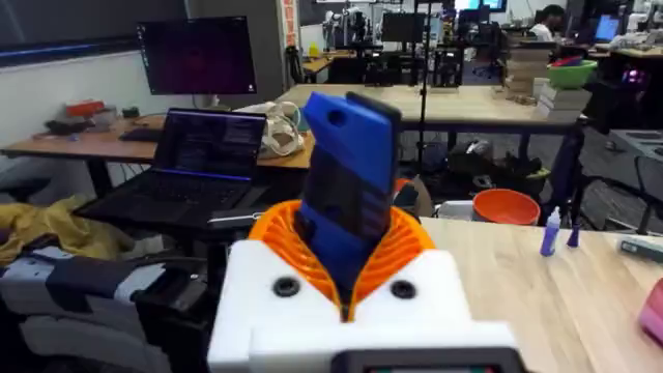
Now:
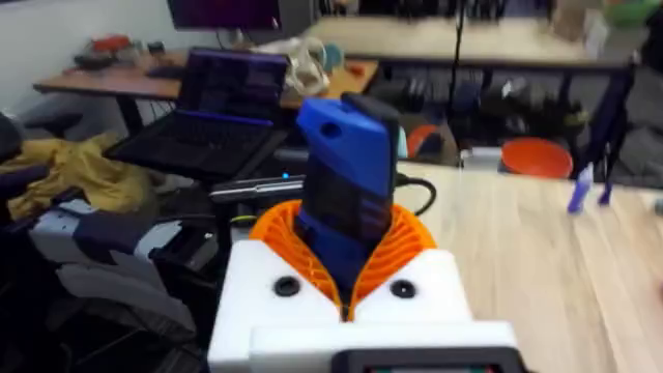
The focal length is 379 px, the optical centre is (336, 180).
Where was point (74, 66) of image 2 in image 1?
[45, 131]
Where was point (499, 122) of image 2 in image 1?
[468, 179]
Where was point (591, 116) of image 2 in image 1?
[550, 171]
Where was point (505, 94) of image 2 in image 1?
[469, 150]
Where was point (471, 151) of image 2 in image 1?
[445, 204]
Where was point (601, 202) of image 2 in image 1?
[570, 244]
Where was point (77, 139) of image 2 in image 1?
[42, 204]
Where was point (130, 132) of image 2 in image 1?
[97, 195]
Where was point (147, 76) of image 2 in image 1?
[122, 139]
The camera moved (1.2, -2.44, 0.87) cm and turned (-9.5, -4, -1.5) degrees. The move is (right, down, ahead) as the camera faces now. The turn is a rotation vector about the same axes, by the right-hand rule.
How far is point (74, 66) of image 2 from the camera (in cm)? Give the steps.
In image 1: (45, 131)
Lens distortion: small
Corrected for the turn = (45, 131) rotated by (9.5, 4, 1.5) degrees = (78, 62)
Disparity in x = 78 - 74 = 4 px, too small to triangulate
Depth ≈ 173.3 cm
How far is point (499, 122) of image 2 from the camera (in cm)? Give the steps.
In image 1: (468, 179)
Lens distortion: small
Corrected for the turn = (468, 179) rotated by (9.5, 4, 1.5) degrees = (501, 119)
Disparity in y = 119 - 122 = -3 px, too small to triangulate
Depth ≈ 269.6 cm
